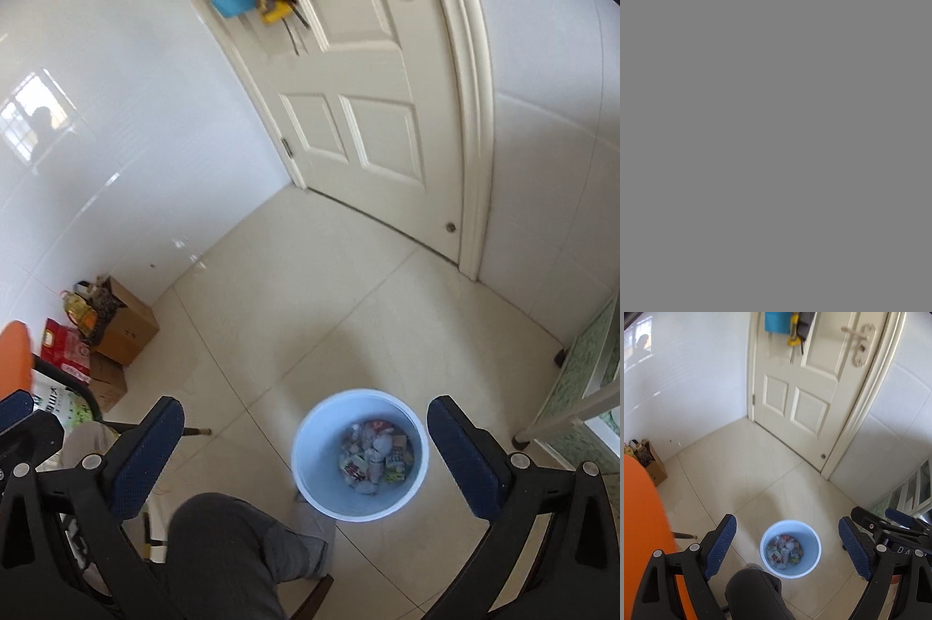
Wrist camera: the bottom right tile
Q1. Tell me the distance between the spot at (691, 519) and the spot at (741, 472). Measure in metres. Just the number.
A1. 0.495

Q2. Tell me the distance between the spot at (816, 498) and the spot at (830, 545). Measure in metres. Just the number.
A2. 0.342

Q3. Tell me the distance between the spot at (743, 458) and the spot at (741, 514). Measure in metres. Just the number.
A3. 0.434

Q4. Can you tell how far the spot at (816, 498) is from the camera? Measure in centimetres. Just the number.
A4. 96.5

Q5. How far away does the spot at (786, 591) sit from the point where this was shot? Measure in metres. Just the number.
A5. 0.616

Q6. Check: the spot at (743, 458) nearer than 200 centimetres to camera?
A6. yes

